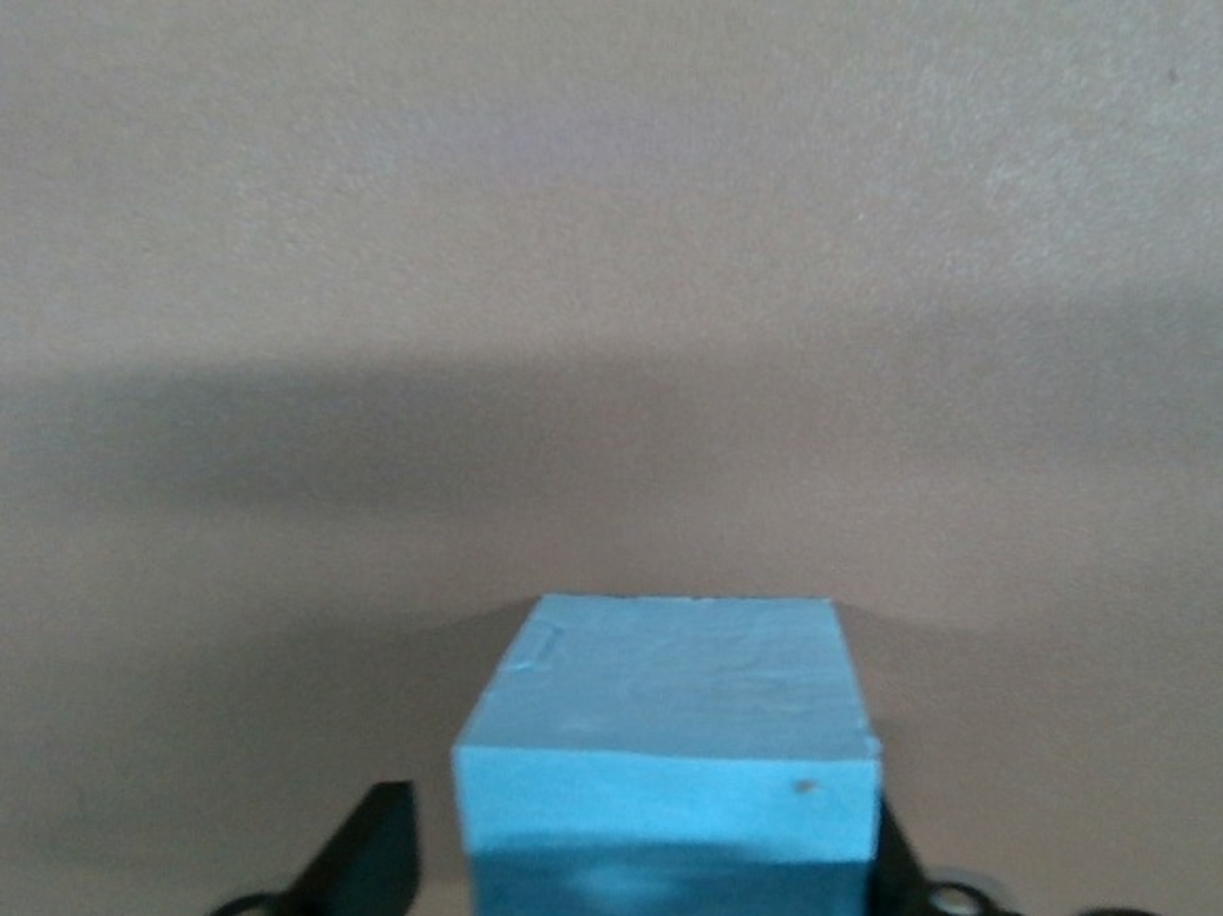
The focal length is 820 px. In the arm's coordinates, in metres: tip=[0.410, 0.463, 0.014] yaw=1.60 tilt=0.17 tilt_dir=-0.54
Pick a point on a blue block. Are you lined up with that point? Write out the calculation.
Blue block: at (665, 760)
Where the gripper would land: (628, 809)
Gap right in the image ≈ 0.012 m
Gap up in the image ≈ 0.037 m
Image right, in the arm's axes = (cos(yaw), sin(yaw)) = (cos(1.60), sin(1.60)) = (-0.029, 1.000)
Image up, in the arm's axes = (-sin(yaw), cos(yaw)) = (-1.000, -0.029)
Move = gap right · image right + gap up · image up = 0.012 · (-0.029, 1.000) + 0.037 · (-1.000, -0.029) = (-0.037, 0.011) m
New position = tip + move = (0.410, 0.463) + (-0.037, 0.011) = (0.373, 0.474) m
Distance to move = √((-0.037)² + 0.011²) = 0.039 m
Lined up (within 0.02 m)? 0.039 ≥ 0.02, so no
